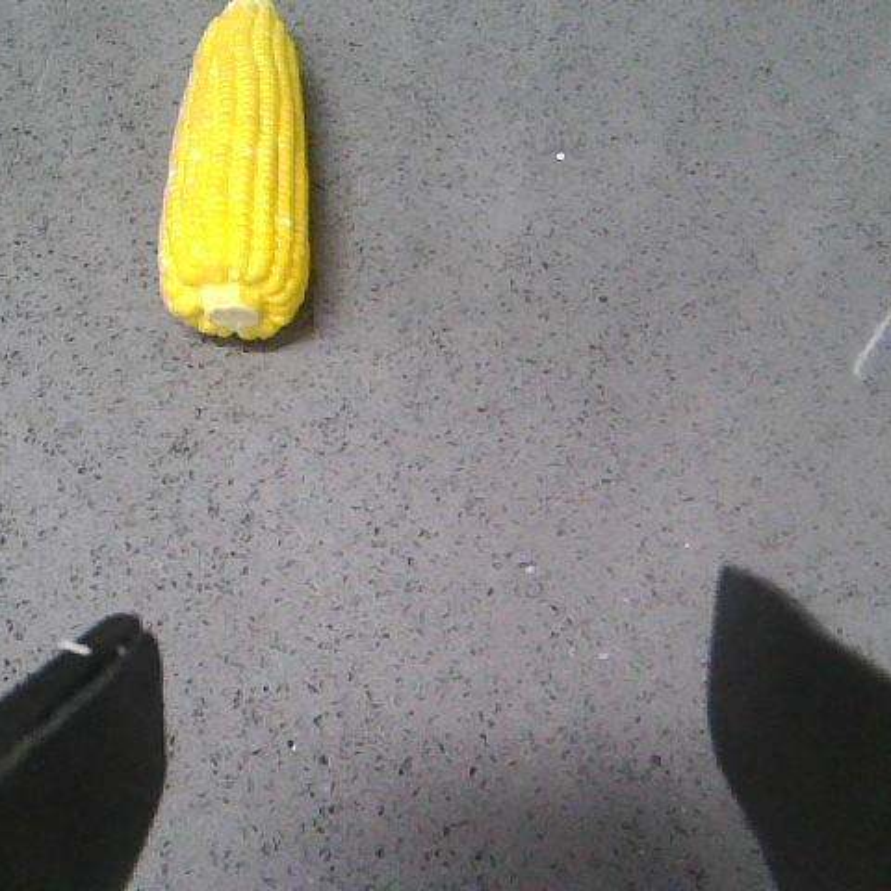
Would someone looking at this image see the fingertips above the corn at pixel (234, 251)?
no

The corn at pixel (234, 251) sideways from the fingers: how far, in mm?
67 mm to the left

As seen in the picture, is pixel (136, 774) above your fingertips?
no

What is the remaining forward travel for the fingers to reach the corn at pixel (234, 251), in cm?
20.2 cm

